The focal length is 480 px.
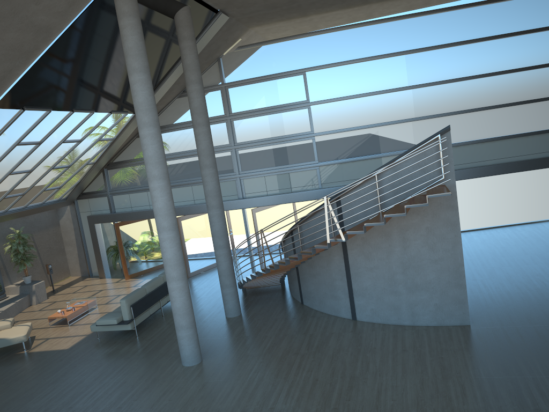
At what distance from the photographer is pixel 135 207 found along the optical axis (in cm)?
1603

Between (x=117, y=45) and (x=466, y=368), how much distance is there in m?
8.79

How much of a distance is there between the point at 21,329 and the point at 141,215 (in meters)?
5.43

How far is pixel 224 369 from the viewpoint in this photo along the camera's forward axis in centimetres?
841

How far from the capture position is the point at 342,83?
44.6 ft

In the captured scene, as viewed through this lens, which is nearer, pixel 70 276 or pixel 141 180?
pixel 141 180

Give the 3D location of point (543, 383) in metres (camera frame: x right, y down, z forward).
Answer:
(3.69, 2.43, 6.53)

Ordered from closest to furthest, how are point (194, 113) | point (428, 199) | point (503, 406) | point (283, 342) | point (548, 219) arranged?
point (503, 406) < point (428, 199) < point (283, 342) < point (194, 113) < point (548, 219)

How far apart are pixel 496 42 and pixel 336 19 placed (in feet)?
14.8

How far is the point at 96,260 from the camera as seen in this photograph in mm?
16860

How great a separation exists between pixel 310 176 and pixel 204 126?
15.1ft

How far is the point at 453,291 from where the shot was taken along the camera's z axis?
8646 millimetres

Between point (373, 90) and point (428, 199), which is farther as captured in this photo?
point (373, 90)

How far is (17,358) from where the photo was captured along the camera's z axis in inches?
413

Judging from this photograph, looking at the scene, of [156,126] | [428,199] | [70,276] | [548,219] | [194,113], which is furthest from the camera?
[70,276]

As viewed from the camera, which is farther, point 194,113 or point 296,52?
point 296,52

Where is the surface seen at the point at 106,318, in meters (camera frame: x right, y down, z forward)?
(-3.69, 2.49, 10.48)

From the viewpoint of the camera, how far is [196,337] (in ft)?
28.9

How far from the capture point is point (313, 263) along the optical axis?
1033 centimetres

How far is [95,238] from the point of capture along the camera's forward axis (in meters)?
16.7

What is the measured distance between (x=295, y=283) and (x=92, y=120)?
662cm

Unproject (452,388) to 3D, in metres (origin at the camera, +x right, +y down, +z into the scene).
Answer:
(2.53, 2.58, 6.75)

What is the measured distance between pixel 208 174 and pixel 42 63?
3.85 meters
